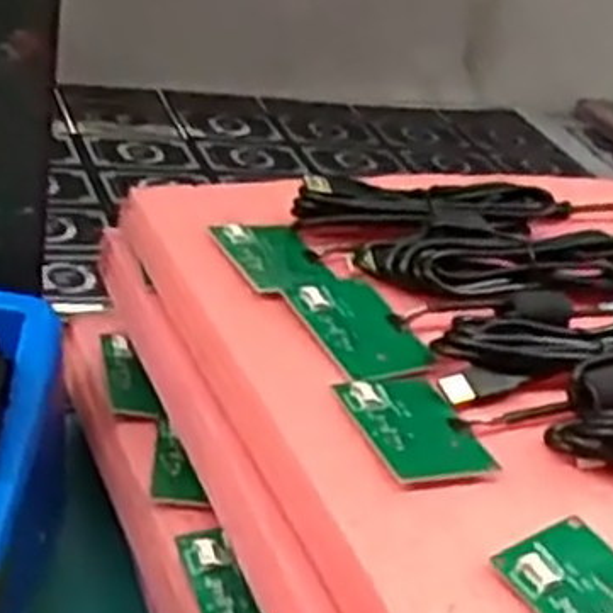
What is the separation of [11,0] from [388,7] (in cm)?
59.4

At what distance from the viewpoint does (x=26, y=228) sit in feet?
1.956

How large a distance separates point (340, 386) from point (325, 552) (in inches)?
3.33

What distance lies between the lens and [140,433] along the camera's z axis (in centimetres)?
56.4

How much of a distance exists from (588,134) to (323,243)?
2.216 ft

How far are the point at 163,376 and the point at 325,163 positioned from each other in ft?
1.510

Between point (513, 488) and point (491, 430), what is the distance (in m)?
0.035

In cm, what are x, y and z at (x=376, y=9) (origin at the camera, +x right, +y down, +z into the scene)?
(6.3, -26.8, 106.7)

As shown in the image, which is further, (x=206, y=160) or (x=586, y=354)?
(x=206, y=160)

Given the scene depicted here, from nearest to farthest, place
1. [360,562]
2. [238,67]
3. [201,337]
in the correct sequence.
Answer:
[360,562], [201,337], [238,67]

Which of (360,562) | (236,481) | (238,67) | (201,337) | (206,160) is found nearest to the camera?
(360,562)

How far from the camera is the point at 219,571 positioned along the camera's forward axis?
48.1 cm

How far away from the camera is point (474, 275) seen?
1.876ft

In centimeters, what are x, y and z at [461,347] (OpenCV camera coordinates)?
(6.6, 1.8, 50.4)

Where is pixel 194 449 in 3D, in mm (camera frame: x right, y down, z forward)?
(-50, 63, 526)

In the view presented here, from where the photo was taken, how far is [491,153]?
1.067 metres

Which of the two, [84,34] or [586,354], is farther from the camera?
[84,34]

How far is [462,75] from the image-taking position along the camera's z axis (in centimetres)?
116.5

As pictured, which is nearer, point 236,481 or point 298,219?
point 236,481

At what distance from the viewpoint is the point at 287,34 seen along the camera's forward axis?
3.447ft

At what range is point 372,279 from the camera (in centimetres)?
56.0

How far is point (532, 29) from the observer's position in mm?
1175

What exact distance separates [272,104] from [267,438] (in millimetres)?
633
